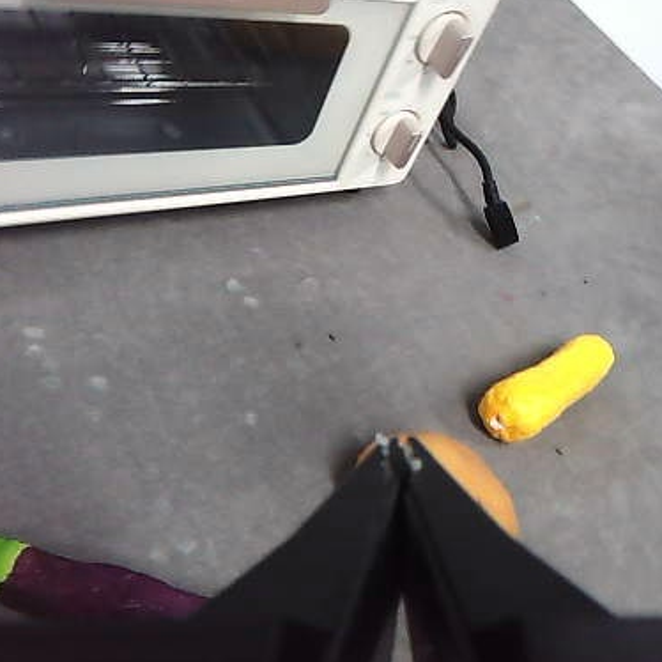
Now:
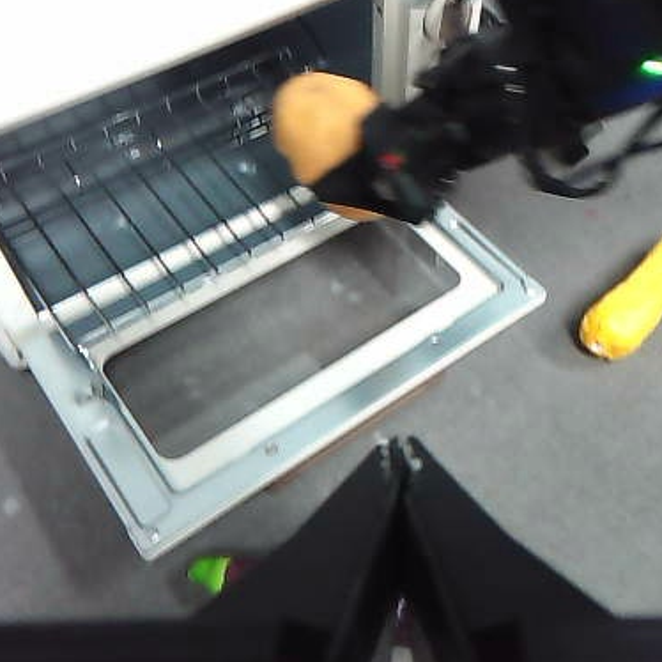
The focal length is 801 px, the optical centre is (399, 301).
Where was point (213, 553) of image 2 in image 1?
[1, 534]
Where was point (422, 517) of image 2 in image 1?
on the gripper
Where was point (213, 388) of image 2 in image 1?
[59, 347]
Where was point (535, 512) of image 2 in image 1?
hidden
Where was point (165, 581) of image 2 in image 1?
out of view
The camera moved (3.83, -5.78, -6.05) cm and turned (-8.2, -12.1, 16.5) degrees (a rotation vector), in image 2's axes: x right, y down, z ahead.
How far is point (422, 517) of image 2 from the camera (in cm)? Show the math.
Match in image 1: it moves with the camera, so can't triangulate
Depth by eye: about 10.1 cm
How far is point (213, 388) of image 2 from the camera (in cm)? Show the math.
Match in image 1: (59, 347)
Lens distortion: small
Corrected for the turn = (59, 347) rotated by (8.2, 12.1, -16.5) degrees = (253, 299)
Shift in y = 299 - 388 = -89 px
Pixels from centre = 299 - 301 = -2 px
Depth = (focal length * move down - pixels from centre * move ahead) / shift = (801 * (-5.78) - (-2) * (-6.05)) / (-89) = (-4629.78 - 12.1) / (-89) = -4641.88 / (-89) = 52.2 cm
